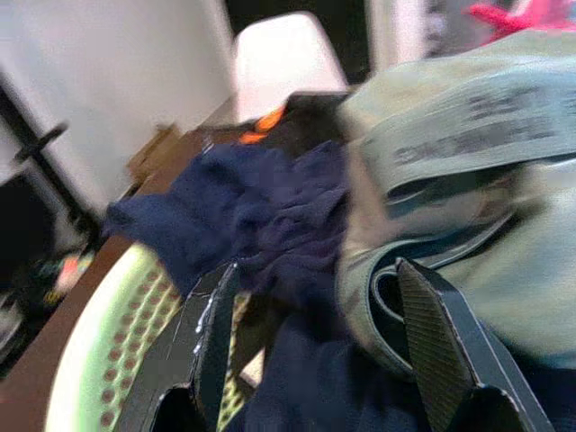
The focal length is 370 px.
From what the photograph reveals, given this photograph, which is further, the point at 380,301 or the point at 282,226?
the point at 282,226

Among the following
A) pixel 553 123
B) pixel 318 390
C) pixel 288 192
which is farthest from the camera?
pixel 288 192

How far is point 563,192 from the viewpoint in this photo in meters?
0.103

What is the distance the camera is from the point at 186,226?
0.216 metres

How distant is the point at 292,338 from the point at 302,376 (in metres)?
0.020

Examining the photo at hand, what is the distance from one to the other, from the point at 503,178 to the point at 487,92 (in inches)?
1.06

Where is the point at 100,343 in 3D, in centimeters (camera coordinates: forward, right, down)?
(18.2, -9.7, 6.6)

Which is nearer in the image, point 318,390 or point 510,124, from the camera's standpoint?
point 510,124

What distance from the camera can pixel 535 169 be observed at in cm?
10.3

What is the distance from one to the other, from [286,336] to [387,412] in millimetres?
63

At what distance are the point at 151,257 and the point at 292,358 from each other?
0.348 ft

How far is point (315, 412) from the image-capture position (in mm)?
145

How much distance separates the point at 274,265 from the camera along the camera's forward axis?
189mm

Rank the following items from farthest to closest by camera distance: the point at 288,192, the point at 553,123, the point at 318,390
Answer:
the point at 288,192 > the point at 318,390 > the point at 553,123

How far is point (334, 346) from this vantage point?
15.8cm

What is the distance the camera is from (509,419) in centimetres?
6.3

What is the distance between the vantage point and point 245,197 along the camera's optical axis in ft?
0.727

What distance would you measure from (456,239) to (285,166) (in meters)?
0.130

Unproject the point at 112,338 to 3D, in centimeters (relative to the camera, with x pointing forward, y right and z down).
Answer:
(18.8, -9.4, 6.5)

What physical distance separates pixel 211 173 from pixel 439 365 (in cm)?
18.5

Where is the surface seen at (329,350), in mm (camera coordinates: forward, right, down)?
(158, 16, 60)

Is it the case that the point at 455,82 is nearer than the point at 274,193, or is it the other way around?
the point at 455,82

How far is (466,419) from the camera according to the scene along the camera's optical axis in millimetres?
71
